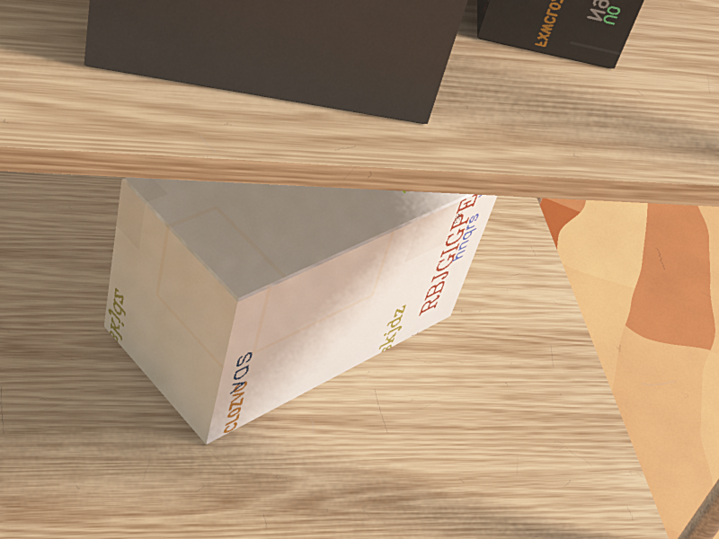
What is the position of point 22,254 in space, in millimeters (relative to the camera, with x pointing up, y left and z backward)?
(6, 136, -522)

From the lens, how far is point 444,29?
12.19 inches

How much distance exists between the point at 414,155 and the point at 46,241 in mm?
254

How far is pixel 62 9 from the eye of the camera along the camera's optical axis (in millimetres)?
332

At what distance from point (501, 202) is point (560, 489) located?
164 mm

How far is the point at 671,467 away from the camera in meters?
0.527

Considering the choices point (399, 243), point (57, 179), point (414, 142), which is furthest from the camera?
point (57, 179)

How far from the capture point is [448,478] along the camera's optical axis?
19.23 inches

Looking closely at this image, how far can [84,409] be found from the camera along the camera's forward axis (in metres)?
0.474

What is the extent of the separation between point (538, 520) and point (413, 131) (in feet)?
0.686

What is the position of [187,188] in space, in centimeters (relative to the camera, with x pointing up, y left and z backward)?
(2.9, 6.0, -45.4)

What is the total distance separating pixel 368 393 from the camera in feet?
1.673

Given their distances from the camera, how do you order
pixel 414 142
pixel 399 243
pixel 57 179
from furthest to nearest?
pixel 57 179
pixel 399 243
pixel 414 142

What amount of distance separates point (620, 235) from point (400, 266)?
7.06 inches

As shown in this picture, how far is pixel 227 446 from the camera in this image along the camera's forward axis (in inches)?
18.76

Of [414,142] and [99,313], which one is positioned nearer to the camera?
[414,142]

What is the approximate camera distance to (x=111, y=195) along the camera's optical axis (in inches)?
21.96

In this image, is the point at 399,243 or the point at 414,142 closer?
the point at 414,142

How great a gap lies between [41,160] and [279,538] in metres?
0.203

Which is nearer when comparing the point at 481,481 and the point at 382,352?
the point at 481,481

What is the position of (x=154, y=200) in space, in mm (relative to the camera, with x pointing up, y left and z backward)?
(24, 71, -446)

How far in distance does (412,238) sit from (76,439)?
0.463 ft

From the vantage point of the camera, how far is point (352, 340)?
500 millimetres
